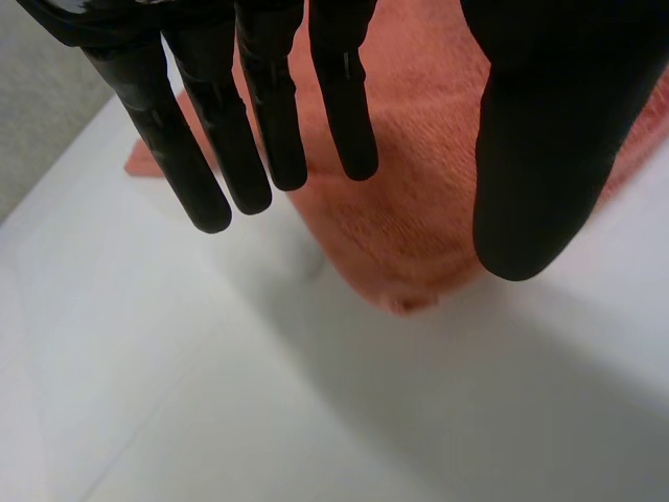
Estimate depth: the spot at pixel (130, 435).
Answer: 21.5cm
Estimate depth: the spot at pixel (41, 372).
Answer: 30.3cm
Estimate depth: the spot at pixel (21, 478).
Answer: 25.1cm
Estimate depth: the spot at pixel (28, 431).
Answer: 27.3cm
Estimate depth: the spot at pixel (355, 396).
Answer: 15.8cm
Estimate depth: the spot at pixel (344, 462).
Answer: 14.8cm
